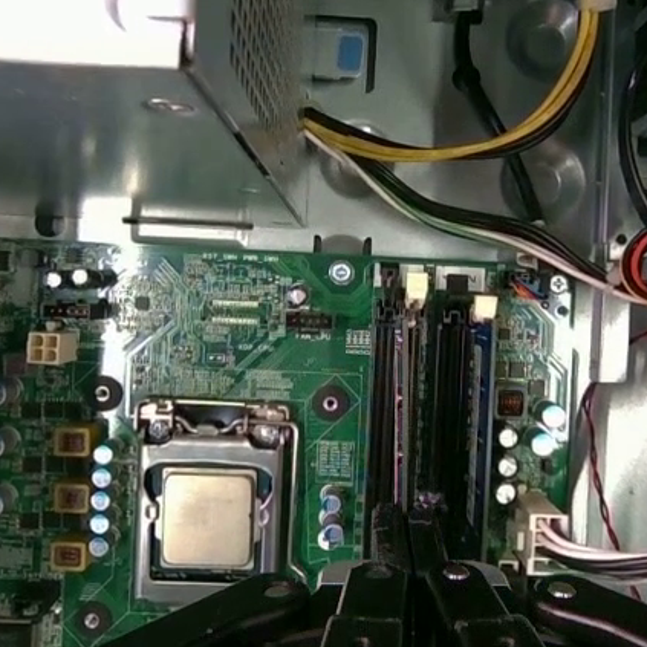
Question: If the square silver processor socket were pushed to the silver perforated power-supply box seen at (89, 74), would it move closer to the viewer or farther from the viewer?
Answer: Closer

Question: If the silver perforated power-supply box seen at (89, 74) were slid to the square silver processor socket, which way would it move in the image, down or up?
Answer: Down

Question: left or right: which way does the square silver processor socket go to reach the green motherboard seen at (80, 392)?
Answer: Left

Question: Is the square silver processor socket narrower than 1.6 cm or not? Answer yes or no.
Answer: No

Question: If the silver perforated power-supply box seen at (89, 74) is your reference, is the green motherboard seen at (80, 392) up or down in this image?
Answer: Down

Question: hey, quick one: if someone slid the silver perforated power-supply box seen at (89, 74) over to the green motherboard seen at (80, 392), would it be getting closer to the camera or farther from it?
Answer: Farther

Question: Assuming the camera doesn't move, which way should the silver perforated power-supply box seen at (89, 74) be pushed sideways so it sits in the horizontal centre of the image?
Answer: Right

